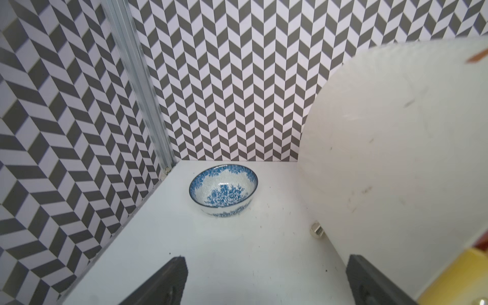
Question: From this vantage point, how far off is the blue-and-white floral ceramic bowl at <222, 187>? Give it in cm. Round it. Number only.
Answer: 35

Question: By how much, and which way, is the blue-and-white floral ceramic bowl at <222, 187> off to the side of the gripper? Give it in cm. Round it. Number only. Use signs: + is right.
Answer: -7

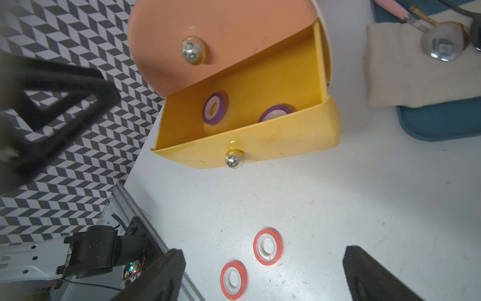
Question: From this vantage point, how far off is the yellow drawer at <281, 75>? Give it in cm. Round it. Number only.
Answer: 24

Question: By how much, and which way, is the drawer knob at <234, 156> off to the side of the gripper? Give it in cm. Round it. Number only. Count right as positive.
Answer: -2

